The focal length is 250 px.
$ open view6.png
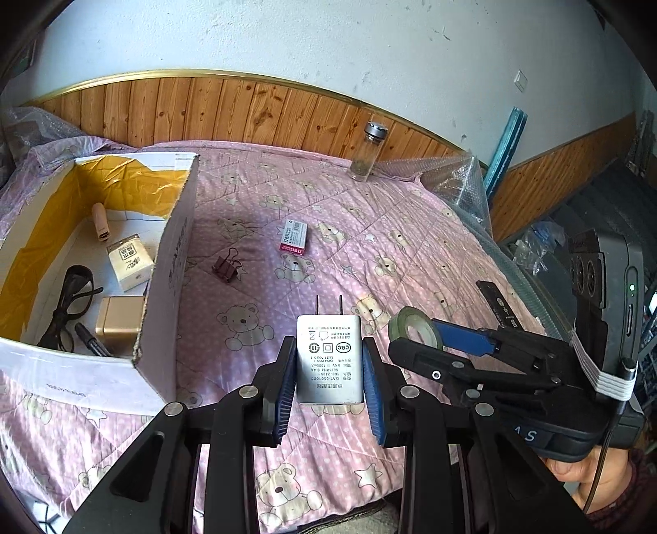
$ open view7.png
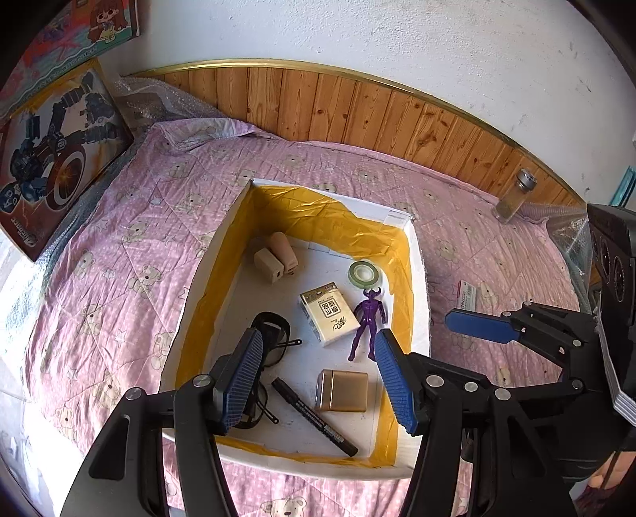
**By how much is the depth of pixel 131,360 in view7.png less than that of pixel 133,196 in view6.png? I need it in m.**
0.051

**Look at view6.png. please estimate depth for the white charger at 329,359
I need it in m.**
0.109

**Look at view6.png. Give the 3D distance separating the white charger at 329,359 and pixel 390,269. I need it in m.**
0.362

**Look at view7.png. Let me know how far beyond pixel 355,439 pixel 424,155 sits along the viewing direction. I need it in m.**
0.353

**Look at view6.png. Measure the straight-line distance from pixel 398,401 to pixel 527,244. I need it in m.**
2.005

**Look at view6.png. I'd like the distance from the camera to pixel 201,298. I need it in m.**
0.279

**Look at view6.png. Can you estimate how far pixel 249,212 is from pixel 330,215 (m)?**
0.167

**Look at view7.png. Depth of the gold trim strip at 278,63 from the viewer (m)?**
0.436

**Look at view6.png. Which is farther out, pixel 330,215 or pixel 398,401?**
pixel 330,215

